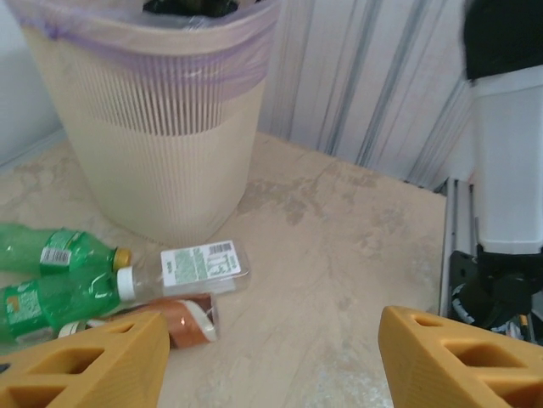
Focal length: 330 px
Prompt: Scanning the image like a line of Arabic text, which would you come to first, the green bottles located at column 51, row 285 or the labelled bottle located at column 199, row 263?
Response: the labelled bottle

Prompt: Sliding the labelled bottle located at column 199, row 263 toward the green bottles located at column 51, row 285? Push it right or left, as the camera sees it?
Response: left

